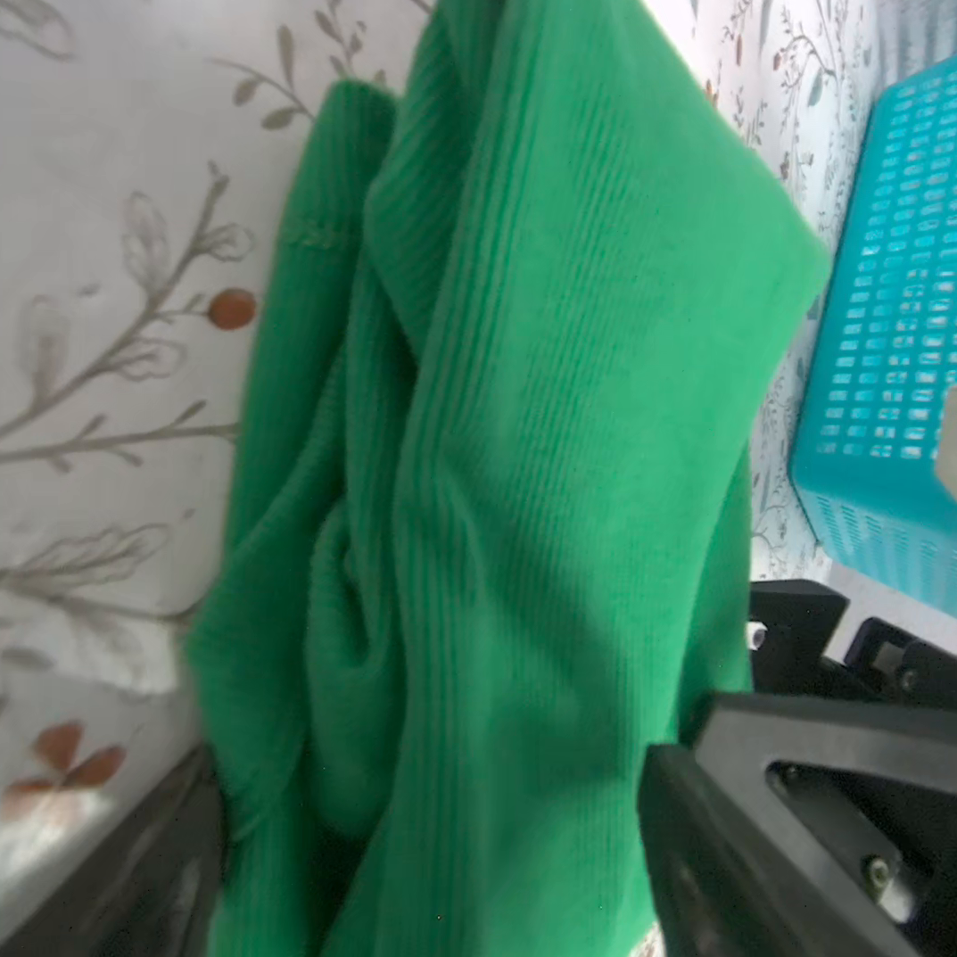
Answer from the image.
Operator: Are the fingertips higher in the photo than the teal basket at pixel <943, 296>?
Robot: no
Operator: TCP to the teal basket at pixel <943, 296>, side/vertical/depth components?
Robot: right by 283 mm; up by 5 mm; forward by 264 mm
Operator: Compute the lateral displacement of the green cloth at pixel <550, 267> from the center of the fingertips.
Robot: right by 15 mm
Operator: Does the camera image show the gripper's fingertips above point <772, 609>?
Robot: no
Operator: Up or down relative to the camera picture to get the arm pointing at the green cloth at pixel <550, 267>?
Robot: up
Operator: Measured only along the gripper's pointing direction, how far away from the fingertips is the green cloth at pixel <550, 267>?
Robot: about 16 mm
